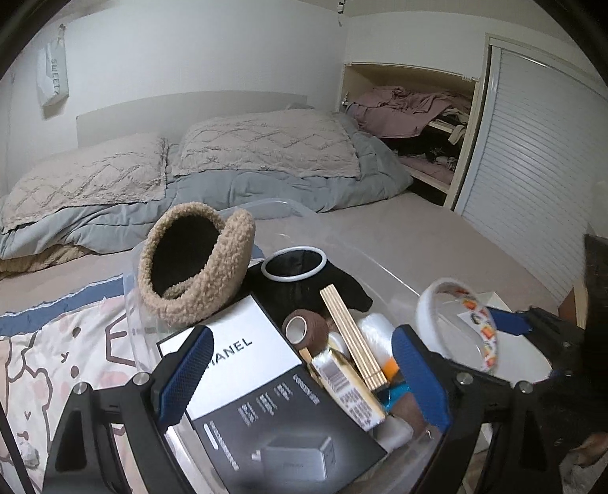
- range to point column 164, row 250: 10.5 inches
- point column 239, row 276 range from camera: 9.0 inches
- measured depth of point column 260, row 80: 38.5 inches
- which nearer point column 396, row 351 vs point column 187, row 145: Point column 396, row 351
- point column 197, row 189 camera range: 25.9 inches
